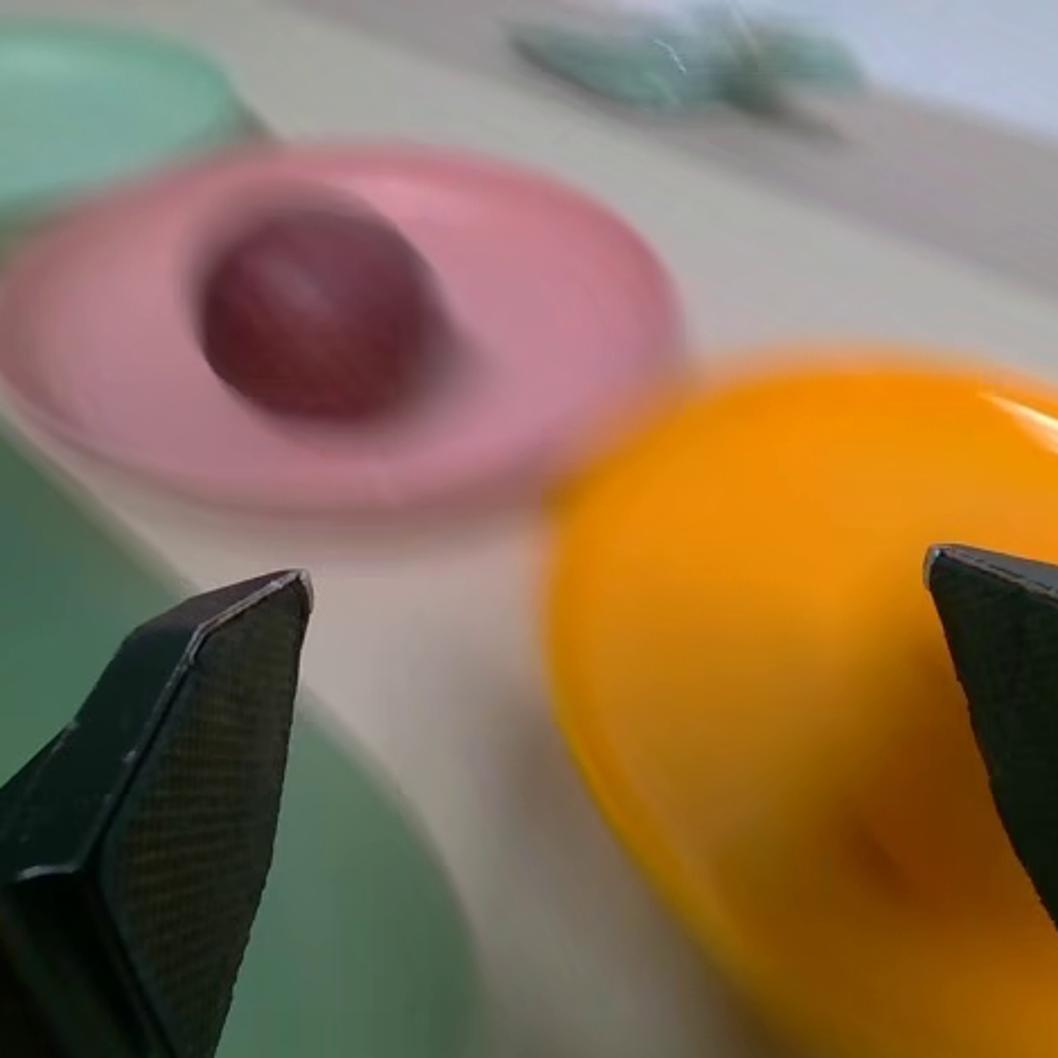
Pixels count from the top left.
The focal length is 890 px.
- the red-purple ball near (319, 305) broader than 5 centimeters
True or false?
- True.
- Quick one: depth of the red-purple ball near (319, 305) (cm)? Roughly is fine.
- Maybe 23 centimeters.
